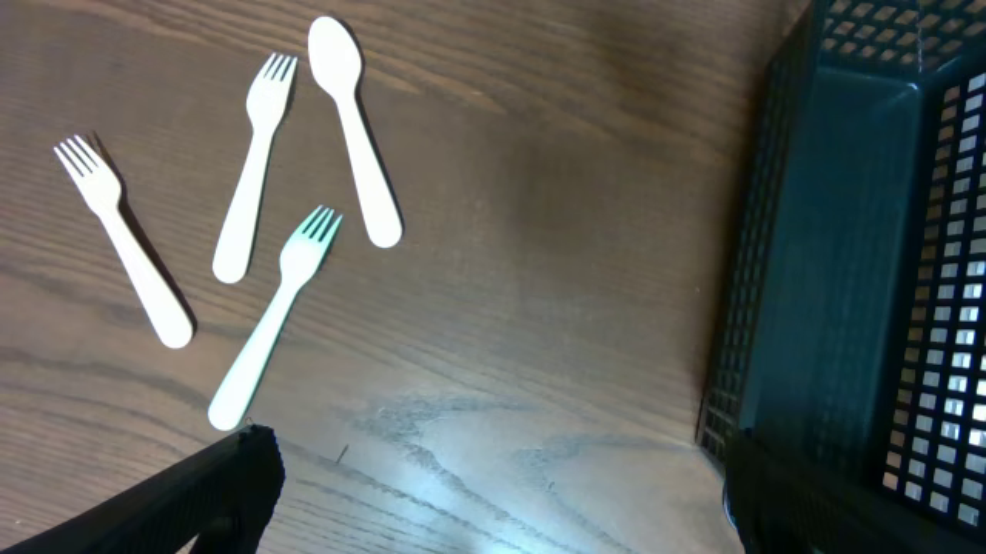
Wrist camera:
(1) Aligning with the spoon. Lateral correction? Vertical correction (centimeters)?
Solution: 11.0 centimeters to the left, 6.0 centimeters up
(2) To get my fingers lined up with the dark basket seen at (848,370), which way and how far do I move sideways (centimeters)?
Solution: 21.8 centimeters to the right
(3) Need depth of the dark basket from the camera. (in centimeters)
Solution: Approx. 30.7 centimeters
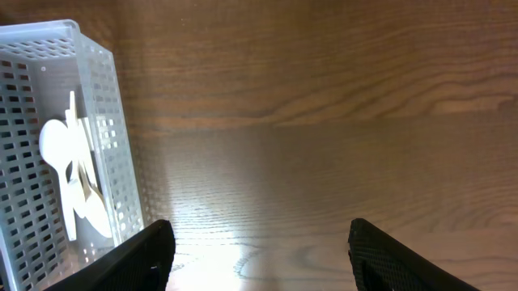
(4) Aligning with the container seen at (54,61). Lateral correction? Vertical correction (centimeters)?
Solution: 26.3 centimeters to the left, 2.9 centimeters up
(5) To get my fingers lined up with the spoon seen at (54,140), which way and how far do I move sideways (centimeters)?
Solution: 26.6 centimeters to the left
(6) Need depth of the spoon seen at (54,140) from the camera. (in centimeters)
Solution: Approx. 34.0 centimeters
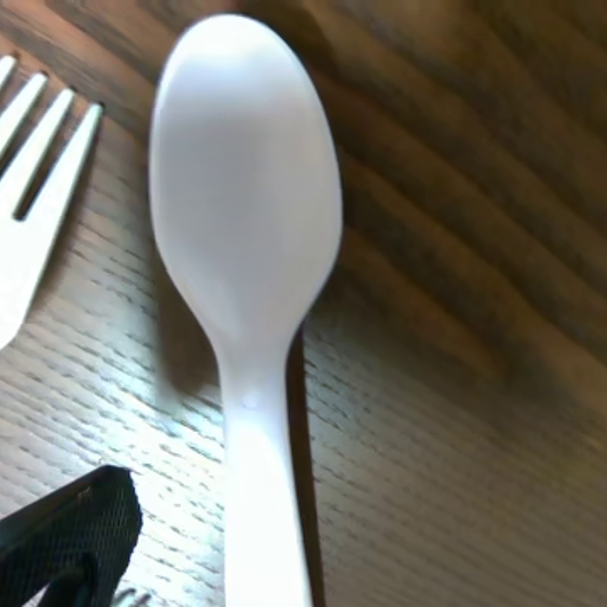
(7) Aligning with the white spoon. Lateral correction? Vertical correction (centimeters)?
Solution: 2.2 centimeters to the left, 4.9 centimeters up
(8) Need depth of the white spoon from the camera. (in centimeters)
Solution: Approx. 9.7 centimeters
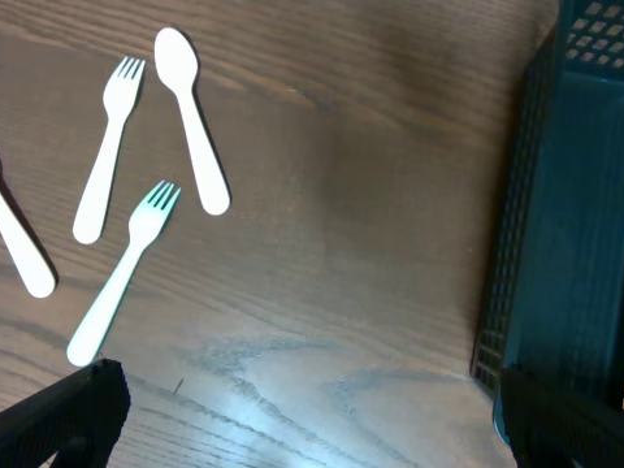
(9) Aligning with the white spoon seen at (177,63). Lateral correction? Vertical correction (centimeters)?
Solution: 10.9 centimeters to the left, 4.7 centimeters up
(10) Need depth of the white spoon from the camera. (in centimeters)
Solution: Approx. 35.0 centimeters
